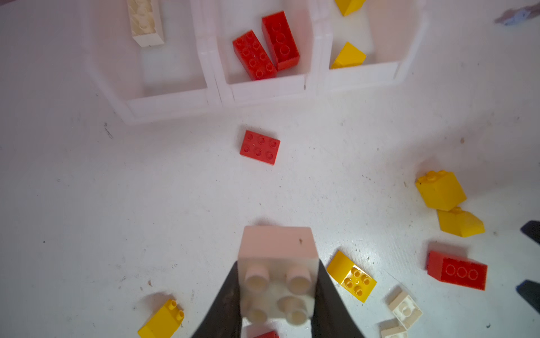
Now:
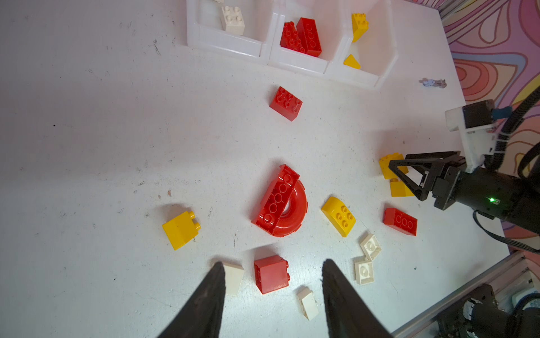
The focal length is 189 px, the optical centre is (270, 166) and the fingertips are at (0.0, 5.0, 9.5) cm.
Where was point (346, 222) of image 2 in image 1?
[360, 290]
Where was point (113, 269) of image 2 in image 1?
out of view
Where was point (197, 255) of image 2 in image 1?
out of view
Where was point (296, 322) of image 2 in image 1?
out of view
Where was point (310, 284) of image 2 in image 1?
out of view
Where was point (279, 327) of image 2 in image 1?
out of view
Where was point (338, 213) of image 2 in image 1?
[347, 279]
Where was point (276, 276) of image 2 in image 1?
out of view
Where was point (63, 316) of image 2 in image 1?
out of view
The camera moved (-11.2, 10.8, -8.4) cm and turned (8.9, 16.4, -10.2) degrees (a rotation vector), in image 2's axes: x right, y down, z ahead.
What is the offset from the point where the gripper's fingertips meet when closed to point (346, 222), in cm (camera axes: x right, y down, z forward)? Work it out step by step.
In image 1: (360, 290)
Lens distortion: small
Without the rotation = (360, 290) rotated by (-8.9, -16.4, 10.2) degrees = (281, 335)
Shift in y = 335 − 222 = 113 px
Pixels from centre = 335 − 166 = 169 px
Depth = (focal length × move down − pixels from centre × move ahead) / shift = (189 × 10.8 − 169 × (-8.4)) / 113 = (2041.2 − (-1419.6)) / 113 = 3460.8 / 113 = 30.6 cm
Right of the camera ≈ 12.3 cm
Down from the camera ≈ 8.6 cm
Offset = (right, down, depth) − fingertips = (12.3, 8.6, 30.6) − (0.0, 5.0, 9.5) = (12.3, 3.6, 21.1) cm
Is that point where the fingertips would close? no
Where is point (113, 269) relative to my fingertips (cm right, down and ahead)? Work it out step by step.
In image 1: out of view, so can't triangulate
Depth ≈ 21.9 cm
Right of the camera ≈ -18.3 cm
Down from the camera ≈ 11.2 cm
Offset = (right, down, depth) − fingertips = (-18.3, 11.2, 21.9) − (0.0, 5.0, 9.5) = (-18.3, 6.2, 12.4) cm
Is that point where the fingertips would close? no
